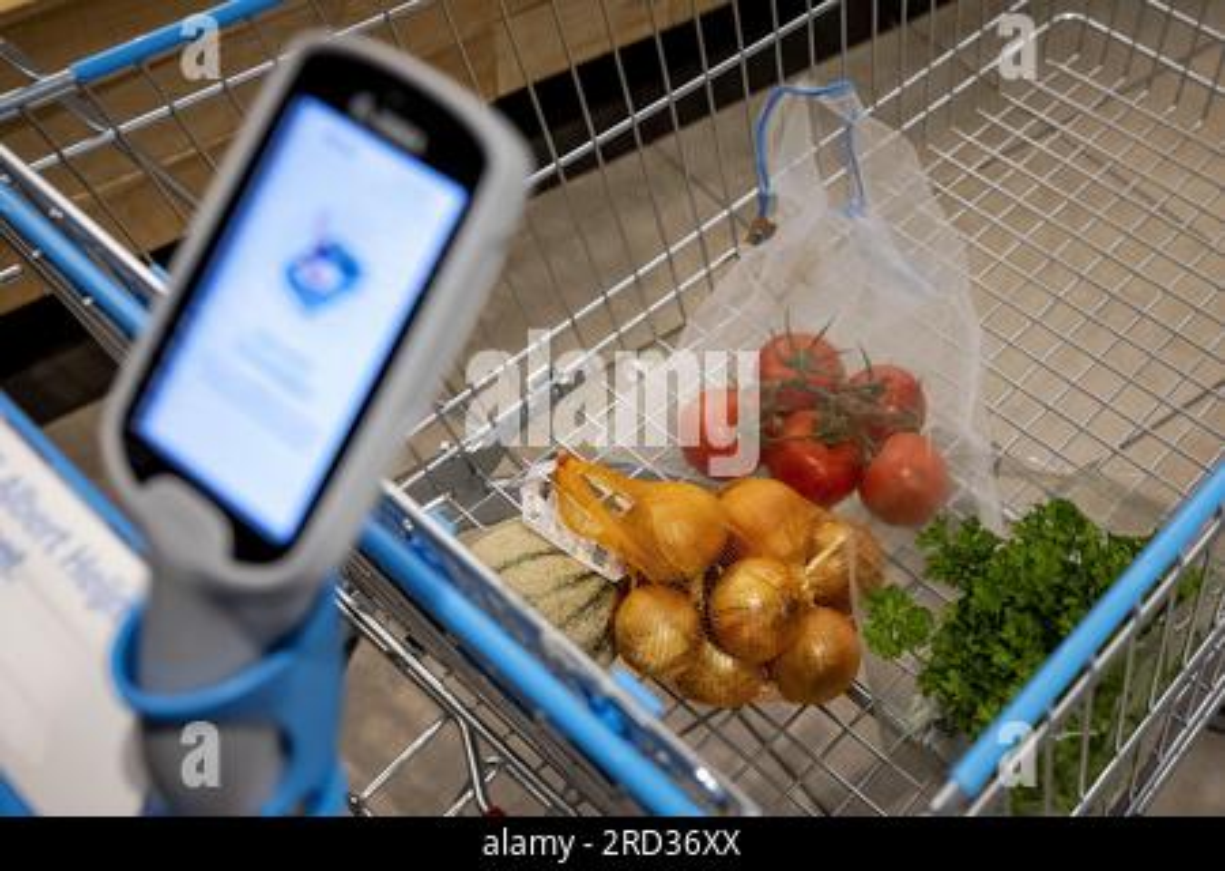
Determine whether the mesh produce bag near (845, 284) is wider than 0.4 m. no
Would a 0.04 m slot accommodate the red tomato near (905, 480) widthwise? no
What is the distance between the red tomato near (905, 480) and the mesh produce bag near (845, 284), measured point to point? 0.17 m
